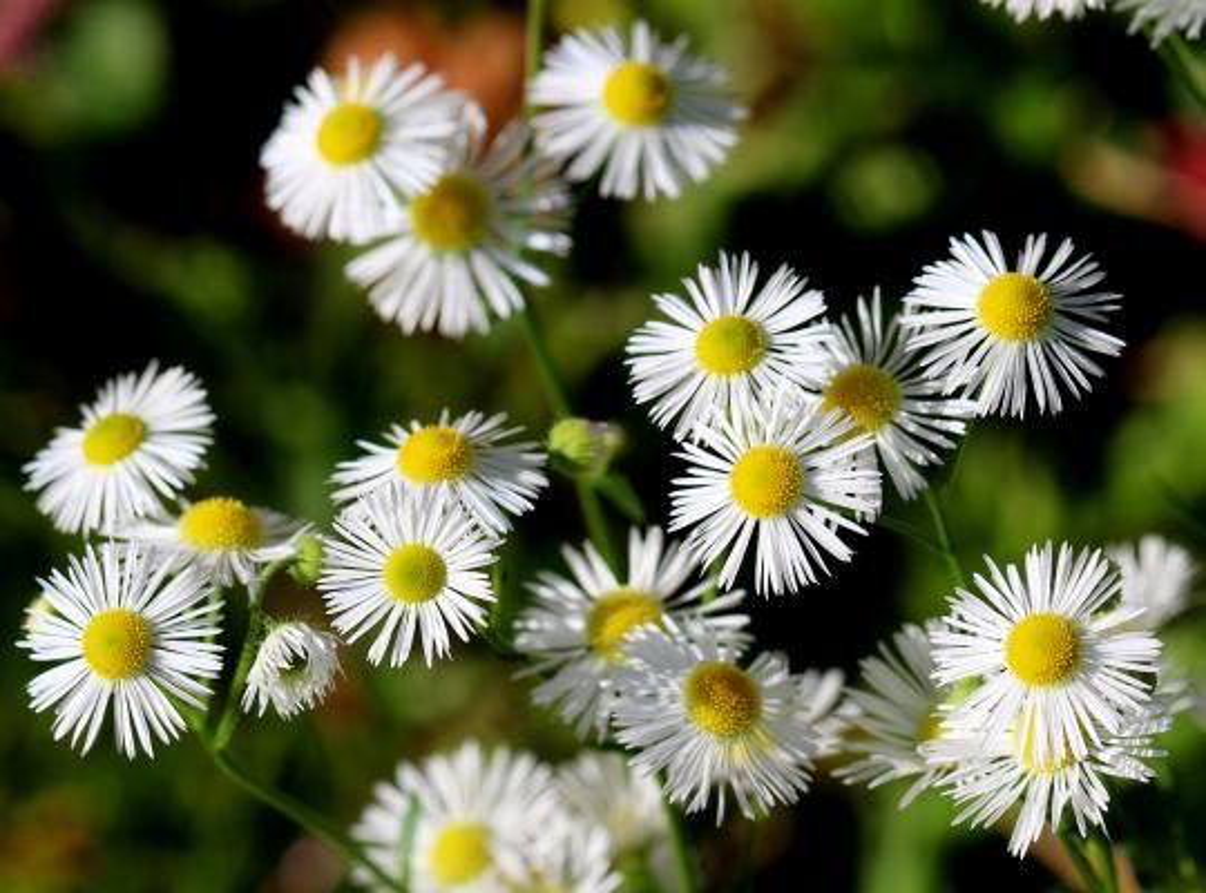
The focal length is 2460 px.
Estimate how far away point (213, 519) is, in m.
0.185
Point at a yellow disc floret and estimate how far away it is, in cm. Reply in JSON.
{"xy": [222, 525], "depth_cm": 18.5}
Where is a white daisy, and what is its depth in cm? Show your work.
Pixel: (606, 621)
Edges: (523, 673), (693, 565)
Size in the image = sqrt((693 - 523)^2 + (673 - 565)^2) = 201 px
Real size: about 1.5 cm
Distance from the camera = focal length * real size / size in the image = 2460 * 1.5 / 201 = 18.4 cm
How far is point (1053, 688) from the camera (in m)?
0.169
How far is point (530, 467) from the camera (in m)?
0.187
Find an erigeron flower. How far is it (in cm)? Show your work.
Pixel: (467, 237)
Edges: (389, 320), (541, 159)
Size in the image = sqrt((541 - 389)^2 + (320 - 159)^2) = 221 px
Real size: about 1.9 cm
Distance from the camera = focal length * real size / size in the image = 2460 * 1.9 / 221 = 21.1 cm
